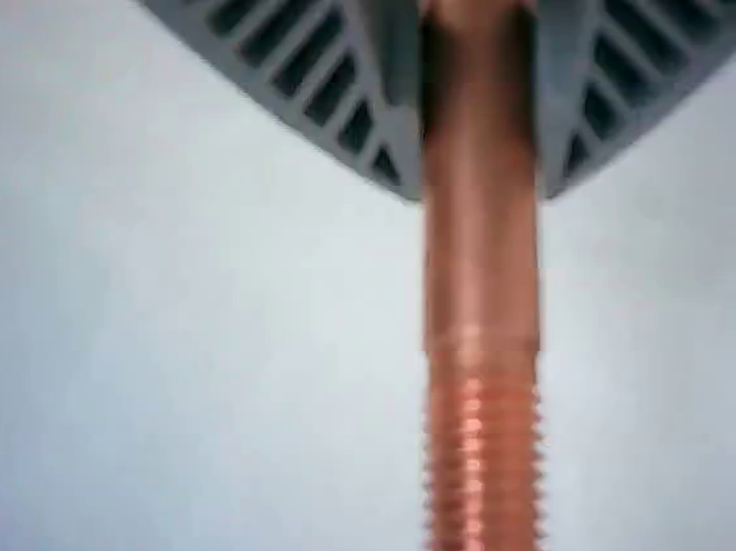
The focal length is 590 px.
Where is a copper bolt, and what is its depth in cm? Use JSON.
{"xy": [482, 338], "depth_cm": 8.1}
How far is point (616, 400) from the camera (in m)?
0.188
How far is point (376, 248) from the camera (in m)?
0.159
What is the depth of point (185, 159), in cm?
14.6
